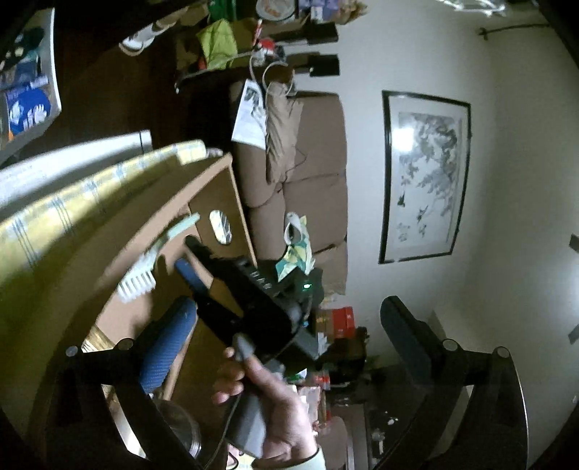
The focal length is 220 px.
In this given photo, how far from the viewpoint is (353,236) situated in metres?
2.054

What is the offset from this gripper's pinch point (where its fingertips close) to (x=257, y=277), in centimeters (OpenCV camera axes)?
(-2.7, 0.6, 7.1)

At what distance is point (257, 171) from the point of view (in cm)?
98.2

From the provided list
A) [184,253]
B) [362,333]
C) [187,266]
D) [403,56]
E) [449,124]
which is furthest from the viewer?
[362,333]

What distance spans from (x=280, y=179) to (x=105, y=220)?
1006mm

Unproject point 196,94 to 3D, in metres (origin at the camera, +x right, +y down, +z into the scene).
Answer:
(-0.439, -0.664, 0.861)

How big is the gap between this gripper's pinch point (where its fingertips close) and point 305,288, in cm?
13.6

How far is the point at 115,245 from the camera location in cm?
10.8

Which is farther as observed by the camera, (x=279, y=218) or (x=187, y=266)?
(x=279, y=218)

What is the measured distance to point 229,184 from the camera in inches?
11.90

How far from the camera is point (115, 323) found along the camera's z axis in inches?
6.08

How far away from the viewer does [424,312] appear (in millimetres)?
2650

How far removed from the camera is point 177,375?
0.759ft

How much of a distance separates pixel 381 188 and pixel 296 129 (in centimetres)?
99.2

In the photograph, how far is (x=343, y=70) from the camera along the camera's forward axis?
136.1 cm

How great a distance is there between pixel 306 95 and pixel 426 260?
6.889 ft

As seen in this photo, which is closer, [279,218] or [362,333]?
[279,218]

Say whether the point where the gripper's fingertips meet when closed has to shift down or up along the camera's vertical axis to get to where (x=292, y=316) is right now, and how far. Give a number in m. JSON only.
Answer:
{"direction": "down", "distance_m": 0.041}

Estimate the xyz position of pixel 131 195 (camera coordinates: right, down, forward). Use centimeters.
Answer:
(-17.3, -4.2, 20.2)

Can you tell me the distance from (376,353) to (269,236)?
3.199 m

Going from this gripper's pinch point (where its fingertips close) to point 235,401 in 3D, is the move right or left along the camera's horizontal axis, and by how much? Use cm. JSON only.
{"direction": "left", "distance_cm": 4.5}

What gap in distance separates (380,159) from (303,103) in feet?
2.641

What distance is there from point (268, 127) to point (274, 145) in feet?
0.314

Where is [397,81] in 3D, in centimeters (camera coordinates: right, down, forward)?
(89.6, -124.5, 136.1)

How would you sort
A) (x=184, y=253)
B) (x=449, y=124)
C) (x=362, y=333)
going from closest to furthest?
(x=184, y=253), (x=449, y=124), (x=362, y=333)

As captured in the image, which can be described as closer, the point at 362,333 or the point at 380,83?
the point at 380,83

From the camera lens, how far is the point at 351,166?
68.44 inches
